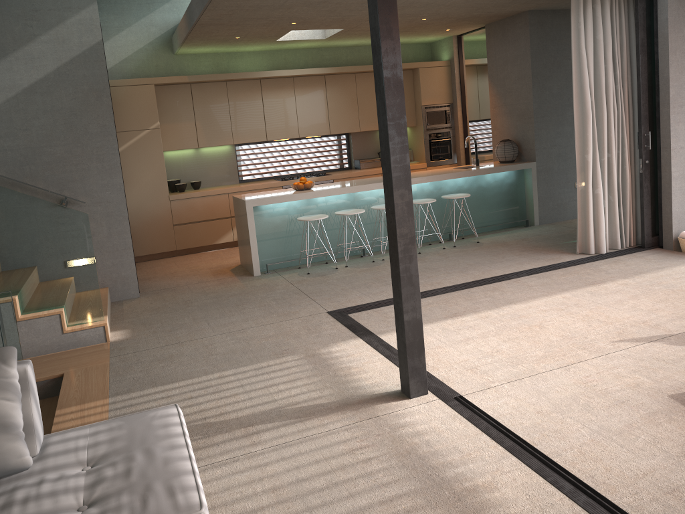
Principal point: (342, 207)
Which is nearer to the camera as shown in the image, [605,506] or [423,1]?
[605,506]

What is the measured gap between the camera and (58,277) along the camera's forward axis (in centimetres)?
498

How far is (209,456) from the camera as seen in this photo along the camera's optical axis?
3.08 metres

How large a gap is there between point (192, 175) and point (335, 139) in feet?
8.16

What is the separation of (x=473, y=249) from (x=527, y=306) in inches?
89.6

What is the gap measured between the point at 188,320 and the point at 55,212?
59.1 inches

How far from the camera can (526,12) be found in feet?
26.3

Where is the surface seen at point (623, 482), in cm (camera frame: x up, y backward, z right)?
(-120, -258, 123)

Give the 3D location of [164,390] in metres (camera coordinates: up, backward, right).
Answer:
(-1.23, -3.97, -1.19)

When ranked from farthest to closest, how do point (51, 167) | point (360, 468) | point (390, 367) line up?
point (51, 167), point (390, 367), point (360, 468)

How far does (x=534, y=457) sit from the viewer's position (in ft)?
9.25

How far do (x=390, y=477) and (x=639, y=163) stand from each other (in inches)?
203

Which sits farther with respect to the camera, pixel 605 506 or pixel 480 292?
pixel 480 292

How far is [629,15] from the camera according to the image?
6.37 metres

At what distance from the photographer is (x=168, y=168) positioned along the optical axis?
29.7 feet

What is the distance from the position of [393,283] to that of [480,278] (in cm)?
270

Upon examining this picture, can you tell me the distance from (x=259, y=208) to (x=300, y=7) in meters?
2.34

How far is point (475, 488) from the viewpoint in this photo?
2612mm

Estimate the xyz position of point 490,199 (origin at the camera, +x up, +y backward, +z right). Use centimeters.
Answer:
(11, -824, 206)

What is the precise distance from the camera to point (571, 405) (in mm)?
3296

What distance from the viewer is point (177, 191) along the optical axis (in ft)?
29.5

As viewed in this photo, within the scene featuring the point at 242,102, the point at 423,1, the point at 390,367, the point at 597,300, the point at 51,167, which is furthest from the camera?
the point at 242,102
